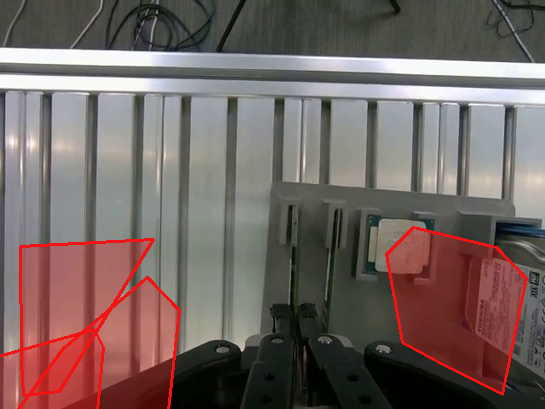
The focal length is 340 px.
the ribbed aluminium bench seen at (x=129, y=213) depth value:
28.5 cm
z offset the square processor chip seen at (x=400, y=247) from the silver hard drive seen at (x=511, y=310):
4.4 cm
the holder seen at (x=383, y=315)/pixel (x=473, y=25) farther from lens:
pixel (x=473, y=25)
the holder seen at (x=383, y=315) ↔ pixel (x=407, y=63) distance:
21.6 cm
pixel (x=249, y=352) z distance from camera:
10.5 cm
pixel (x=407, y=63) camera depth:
28.6 cm
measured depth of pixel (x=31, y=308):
28.6 cm
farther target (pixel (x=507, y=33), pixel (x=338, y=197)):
pixel (x=507, y=33)
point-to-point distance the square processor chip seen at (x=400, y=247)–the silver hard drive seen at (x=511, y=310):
8.2 cm
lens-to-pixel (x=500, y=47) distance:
113.8 cm
